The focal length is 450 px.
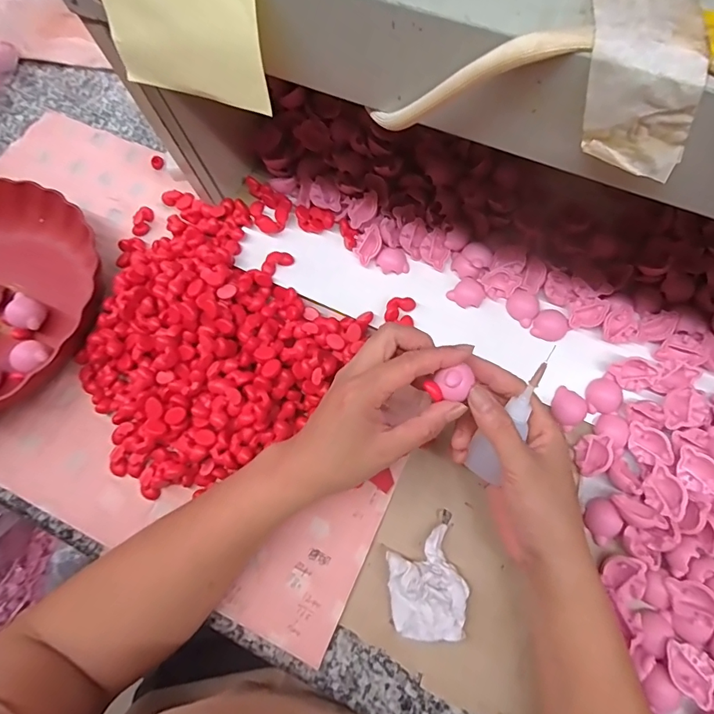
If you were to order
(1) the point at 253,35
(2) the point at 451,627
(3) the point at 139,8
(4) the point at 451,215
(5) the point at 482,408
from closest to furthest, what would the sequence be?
(1) the point at 253,35 < (3) the point at 139,8 < (5) the point at 482,408 < (2) the point at 451,627 < (4) the point at 451,215

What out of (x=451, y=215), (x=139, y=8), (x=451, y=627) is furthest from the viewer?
(x=451, y=215)

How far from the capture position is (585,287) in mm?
384

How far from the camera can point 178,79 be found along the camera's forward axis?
249 mm

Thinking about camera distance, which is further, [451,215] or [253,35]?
[451,215]

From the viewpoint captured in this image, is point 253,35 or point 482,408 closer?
point 253,35

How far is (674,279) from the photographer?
0.372 meters

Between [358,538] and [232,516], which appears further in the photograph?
[358,538]

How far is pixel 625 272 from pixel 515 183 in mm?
134

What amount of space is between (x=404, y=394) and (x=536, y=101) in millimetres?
272

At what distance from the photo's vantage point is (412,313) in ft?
1.335

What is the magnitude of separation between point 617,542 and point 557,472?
115 mm

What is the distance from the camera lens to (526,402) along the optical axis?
307 mm

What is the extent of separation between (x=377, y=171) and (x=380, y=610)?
1.212 feet

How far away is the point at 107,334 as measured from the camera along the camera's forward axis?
0.411 m

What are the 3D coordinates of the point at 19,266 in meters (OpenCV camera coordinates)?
(-0.347, -0.097, 0.493)

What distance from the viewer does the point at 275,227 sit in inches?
17.45

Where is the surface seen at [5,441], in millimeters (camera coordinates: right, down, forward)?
(-301, 69, 428)

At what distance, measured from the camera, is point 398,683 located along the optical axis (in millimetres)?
343

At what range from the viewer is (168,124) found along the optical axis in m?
0.358

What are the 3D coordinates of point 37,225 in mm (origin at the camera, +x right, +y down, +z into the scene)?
(-327, -139, 485)

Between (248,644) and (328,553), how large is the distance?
8.2cm

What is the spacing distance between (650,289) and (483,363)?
19.3cm
